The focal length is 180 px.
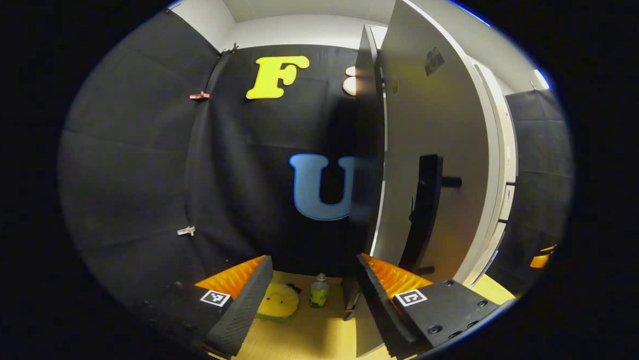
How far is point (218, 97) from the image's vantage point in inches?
25.86

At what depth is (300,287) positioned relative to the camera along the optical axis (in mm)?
607

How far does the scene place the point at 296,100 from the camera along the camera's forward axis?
2.257 feet

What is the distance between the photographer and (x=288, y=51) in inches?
26.65

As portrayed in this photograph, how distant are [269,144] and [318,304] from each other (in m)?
0.74

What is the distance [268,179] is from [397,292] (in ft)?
2.22

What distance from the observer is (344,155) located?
702mm

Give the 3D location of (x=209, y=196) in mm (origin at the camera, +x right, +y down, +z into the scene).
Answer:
(-503, 90, 678)

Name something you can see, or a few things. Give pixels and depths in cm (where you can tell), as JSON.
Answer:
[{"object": "small green bottle", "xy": [319, 291], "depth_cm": 47.7}, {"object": "white door", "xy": [447, 156]}, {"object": "black handle", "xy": [426, 207]}, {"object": "yellow plush toy", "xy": [278, 302]}]

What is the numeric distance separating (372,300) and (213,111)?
0.92 metres

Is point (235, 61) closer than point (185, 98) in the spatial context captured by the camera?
No

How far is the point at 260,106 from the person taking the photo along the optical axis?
2.234 feet

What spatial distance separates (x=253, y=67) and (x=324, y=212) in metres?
0.90

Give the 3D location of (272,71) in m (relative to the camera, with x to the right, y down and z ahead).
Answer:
(-0.227, -0.610, 0.675)

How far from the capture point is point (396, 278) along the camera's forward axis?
3.78 inches

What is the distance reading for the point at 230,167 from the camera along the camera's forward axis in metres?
0.68
